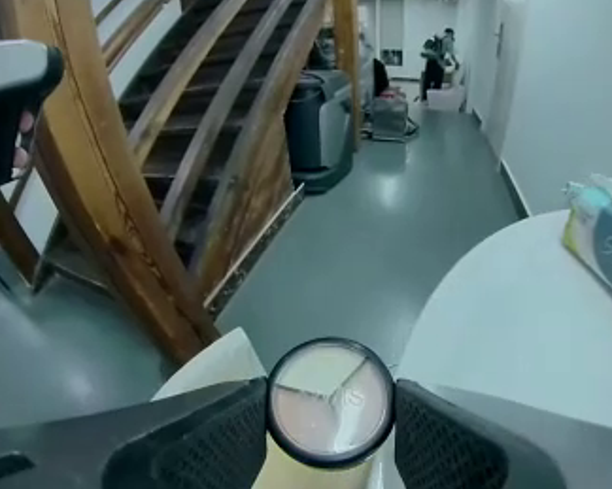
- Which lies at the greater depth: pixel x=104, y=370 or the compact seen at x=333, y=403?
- Pixel x=104, y=370.
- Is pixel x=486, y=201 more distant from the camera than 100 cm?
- Yes.
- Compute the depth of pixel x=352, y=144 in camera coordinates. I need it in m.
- About 1.995 m.
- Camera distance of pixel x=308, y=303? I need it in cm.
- About 115.3 cm.
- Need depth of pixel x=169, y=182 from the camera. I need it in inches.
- About 46.5 in.
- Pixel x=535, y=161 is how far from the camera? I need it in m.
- About 1.224 m.
